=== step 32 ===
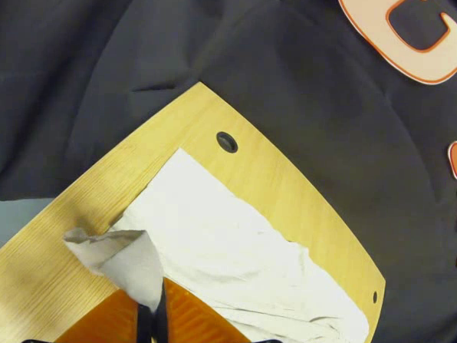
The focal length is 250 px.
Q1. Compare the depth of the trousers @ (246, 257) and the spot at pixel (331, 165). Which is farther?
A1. the spot at pixel (331, 165)

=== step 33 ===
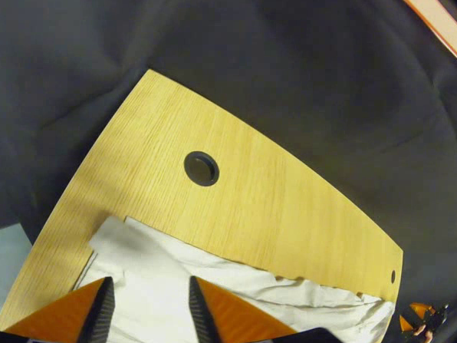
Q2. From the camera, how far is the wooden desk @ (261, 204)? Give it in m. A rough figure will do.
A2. around 0.41 m

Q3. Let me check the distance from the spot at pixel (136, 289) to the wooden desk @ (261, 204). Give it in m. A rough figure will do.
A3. around 0.25 m

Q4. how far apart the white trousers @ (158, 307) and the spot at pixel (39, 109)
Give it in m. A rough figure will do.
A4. around 0.36 m

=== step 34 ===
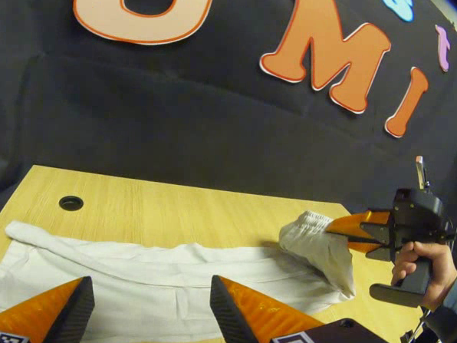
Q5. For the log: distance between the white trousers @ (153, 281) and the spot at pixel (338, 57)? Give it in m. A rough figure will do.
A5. around 0.73 m

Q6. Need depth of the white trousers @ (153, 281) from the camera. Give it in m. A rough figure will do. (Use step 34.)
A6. around 0.38 m

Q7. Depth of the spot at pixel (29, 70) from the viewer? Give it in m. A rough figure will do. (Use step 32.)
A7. around 0.33 m

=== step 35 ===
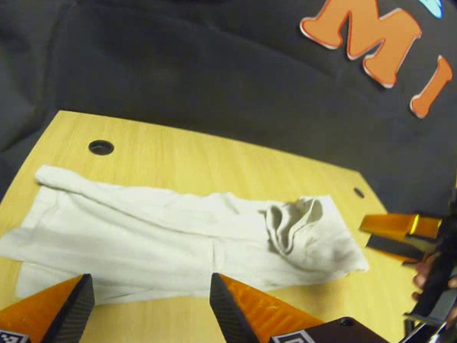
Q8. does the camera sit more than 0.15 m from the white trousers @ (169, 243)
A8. yes

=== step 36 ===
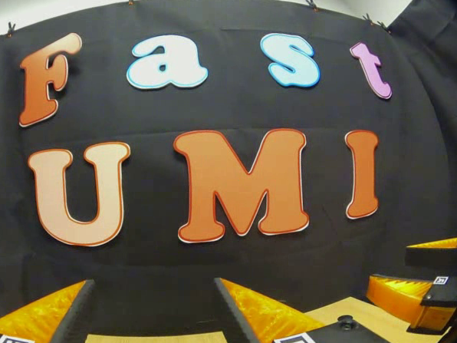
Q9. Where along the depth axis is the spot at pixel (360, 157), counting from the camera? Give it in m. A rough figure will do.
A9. around 0.68 m

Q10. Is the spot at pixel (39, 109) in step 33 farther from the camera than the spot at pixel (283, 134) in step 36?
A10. no

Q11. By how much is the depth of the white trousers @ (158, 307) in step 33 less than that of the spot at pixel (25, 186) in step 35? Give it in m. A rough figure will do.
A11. 0.09 m

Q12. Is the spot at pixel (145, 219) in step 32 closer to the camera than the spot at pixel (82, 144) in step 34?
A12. yes

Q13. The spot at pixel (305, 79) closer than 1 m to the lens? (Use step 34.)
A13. yes

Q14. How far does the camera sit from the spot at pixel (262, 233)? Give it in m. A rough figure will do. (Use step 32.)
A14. around 0.46 m

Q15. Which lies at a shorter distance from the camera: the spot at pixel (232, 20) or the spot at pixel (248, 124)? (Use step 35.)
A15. the spot at pixel (232, 20)

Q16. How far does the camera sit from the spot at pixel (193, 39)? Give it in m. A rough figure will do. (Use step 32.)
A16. around 0.46 m

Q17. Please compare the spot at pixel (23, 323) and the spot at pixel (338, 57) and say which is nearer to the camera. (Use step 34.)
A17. the spot at pixel (23, 323)

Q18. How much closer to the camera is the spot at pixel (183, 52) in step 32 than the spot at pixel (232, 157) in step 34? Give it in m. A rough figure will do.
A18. 0.21 m

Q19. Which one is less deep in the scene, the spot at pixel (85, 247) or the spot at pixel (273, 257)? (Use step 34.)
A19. the spot at pixel (85, 247)

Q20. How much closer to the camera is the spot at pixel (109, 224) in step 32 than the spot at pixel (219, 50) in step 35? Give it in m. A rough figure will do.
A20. 0.21 m

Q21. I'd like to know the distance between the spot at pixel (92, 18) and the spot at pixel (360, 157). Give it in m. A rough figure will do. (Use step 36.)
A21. around 1.00 m

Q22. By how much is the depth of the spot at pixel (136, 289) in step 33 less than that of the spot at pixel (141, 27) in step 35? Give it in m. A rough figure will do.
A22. 0.19 m

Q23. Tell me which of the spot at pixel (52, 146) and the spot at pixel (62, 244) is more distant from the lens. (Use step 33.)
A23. the spot at pixel (52, 146)

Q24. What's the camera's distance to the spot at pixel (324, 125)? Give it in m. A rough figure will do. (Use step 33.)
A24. around 0.42 m

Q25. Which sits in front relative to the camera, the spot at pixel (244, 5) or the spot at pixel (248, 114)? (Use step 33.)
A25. the spot at pixel (244, 5)

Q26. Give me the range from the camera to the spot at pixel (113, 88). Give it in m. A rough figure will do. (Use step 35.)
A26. around 0.53 m

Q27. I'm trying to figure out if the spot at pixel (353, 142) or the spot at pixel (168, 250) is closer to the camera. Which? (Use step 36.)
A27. the spot at pixel (168, 250)

